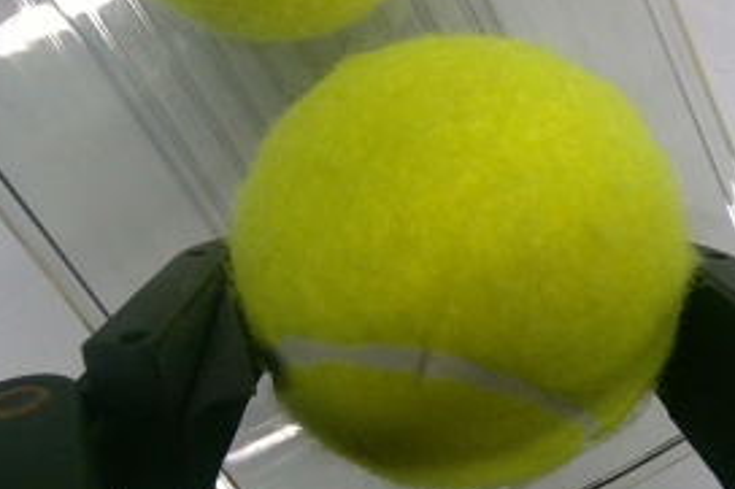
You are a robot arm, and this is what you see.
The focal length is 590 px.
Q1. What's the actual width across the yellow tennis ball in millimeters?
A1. 53 millimeters

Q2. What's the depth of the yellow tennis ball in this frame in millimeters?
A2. 58 millimeters

